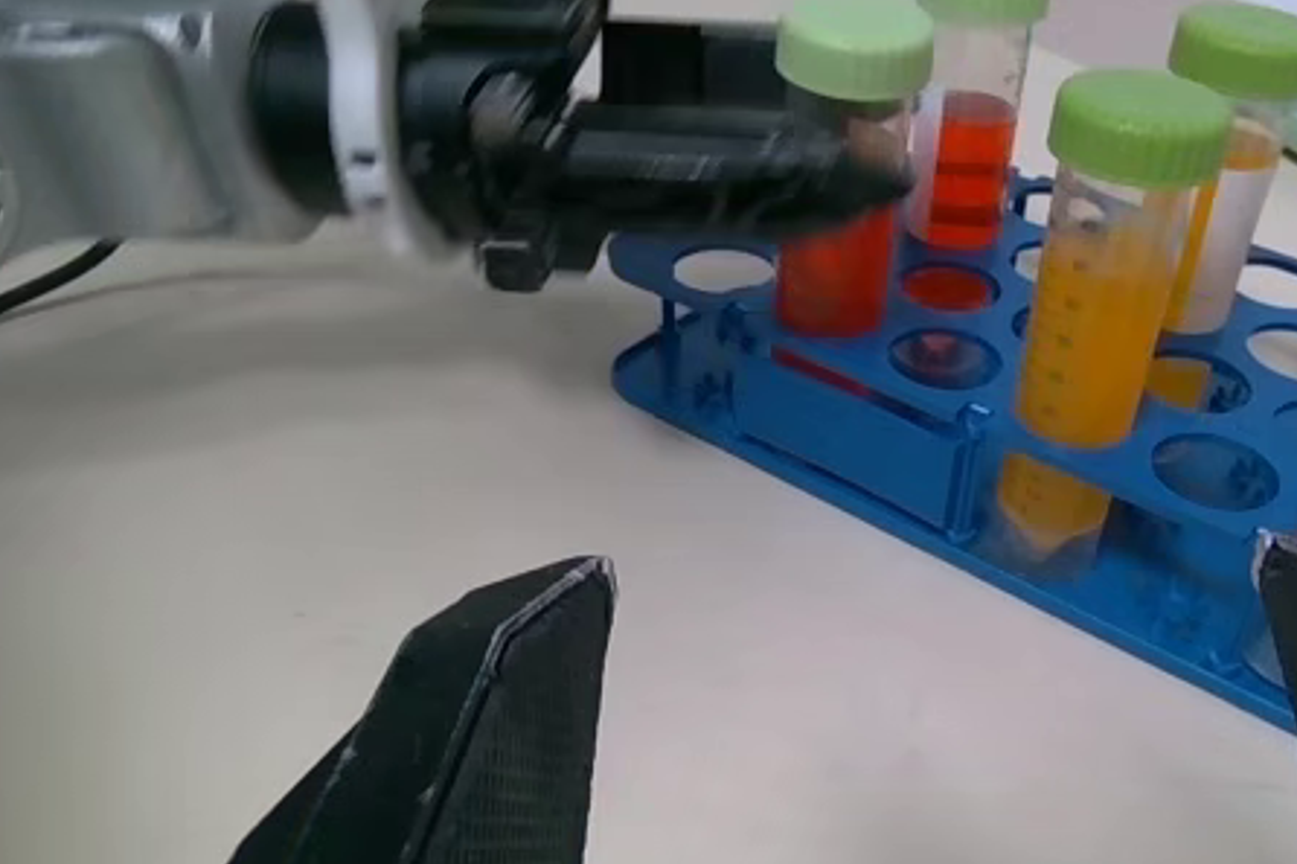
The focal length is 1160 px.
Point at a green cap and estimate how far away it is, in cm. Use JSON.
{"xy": [1126, 129], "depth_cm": 21.6}
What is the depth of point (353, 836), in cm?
6.2
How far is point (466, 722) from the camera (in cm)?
6.9
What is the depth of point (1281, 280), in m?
0.411
